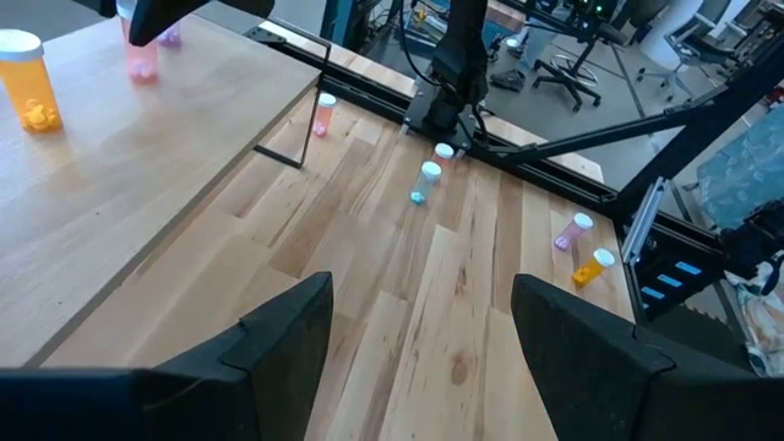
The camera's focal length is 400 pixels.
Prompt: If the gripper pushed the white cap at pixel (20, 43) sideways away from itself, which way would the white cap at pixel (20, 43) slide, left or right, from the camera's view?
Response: Left.

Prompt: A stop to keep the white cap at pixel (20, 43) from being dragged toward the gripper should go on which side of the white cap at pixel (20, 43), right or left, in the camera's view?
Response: Right.

